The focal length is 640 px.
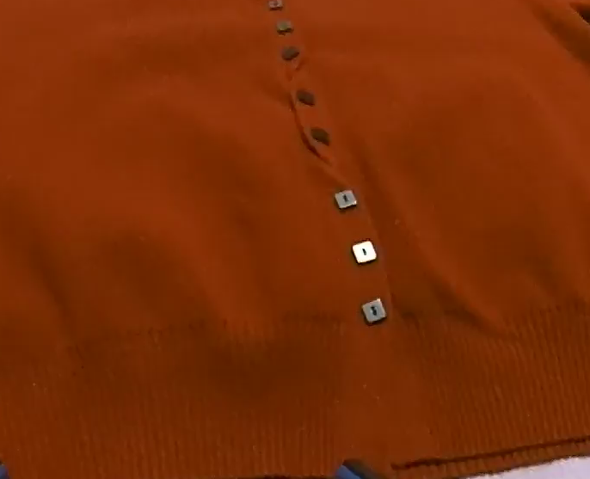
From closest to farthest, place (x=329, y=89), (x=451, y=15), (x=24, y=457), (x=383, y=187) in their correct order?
(x=24, y=457)
(x=383, y=187)
(x=329, y=89)
(x=451, y=15)

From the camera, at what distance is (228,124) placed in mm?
333

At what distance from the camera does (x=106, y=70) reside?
14.00 inches

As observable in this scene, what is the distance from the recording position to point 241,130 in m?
0.33

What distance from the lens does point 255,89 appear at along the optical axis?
0.36 m

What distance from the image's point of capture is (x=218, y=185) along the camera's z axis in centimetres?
30.8

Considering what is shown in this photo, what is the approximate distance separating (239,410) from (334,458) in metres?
0.04

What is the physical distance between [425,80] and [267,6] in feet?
0.39

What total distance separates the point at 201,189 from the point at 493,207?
14.9 centimetres

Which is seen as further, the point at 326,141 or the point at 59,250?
the point at 326,141

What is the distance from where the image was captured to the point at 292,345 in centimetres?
27.1

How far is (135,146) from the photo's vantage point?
1.042 ft

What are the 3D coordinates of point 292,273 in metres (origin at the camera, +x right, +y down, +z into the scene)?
(-0.001, 0.015, 0.287)

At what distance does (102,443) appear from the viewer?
243 millimetres

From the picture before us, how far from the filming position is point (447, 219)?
12.46 inches

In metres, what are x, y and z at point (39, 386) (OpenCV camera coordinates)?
(-0.107, 0.061, 0.250)

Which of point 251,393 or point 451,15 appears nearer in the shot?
point 251,393

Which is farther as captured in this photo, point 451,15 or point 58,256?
point 451,15

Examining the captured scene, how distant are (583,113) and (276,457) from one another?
0.949 feet

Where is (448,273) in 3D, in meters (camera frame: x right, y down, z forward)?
(0.074, 0.015, 0.301)

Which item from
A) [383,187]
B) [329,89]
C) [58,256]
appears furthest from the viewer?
[329,89]

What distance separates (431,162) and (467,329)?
0.302 ft

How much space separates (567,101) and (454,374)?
8.32 inches
